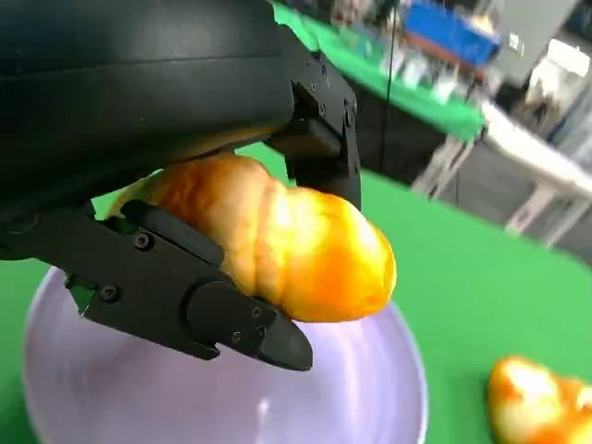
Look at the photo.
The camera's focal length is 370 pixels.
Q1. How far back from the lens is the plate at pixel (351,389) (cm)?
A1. 20.2 centimetres

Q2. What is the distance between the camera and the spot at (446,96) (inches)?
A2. 36.4 inches

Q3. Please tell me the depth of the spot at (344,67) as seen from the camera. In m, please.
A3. 0.849 metres

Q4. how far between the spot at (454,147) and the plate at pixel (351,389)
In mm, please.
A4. 875 millimetres

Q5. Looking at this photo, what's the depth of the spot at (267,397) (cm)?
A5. 18.1 centimetres

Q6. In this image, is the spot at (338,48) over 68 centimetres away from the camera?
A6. Yes

